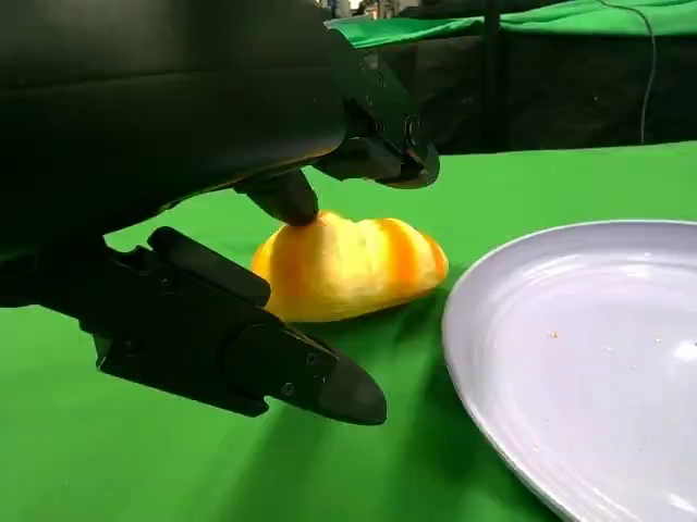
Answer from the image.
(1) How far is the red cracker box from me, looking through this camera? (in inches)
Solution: no red cracker box in this image
(2) Compute the depth of the bread roll in camera coordinates. (in inches)
Solution: about 7.4 in
